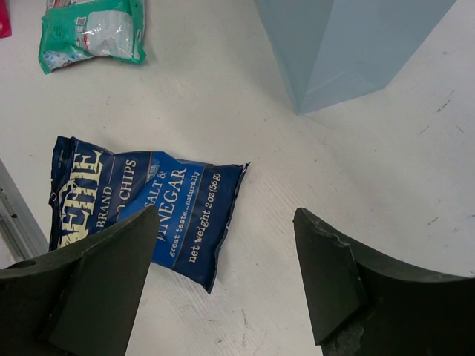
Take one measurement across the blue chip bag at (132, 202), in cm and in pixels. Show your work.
True span ≈ 18.5 cm
Edges: (52, 180), (227, 228)
Span in the image = √((227 − 52)² + (228 − 180)²) = 181 px
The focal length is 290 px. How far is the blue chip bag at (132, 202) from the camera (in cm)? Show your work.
Depth = focal length × true span / span in the image = 290 × 18.5 / 181 = 29.6 cm
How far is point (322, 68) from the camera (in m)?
0.255
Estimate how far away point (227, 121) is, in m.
0.355
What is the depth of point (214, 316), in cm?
31.6
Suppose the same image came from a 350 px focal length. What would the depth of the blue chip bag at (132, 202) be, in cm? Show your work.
Depth = focal length × true span / span in the image = 350 × 18.5 / 181 = 35.8 cm
